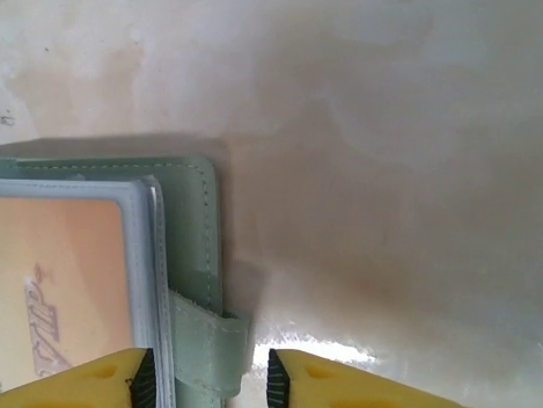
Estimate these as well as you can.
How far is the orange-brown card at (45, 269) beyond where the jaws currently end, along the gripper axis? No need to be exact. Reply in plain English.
Only counting the approach direction, the orange-brown card at (45, 269) is forward of the fingertip plane by 3 cm.
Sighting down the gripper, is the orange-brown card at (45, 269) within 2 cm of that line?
no
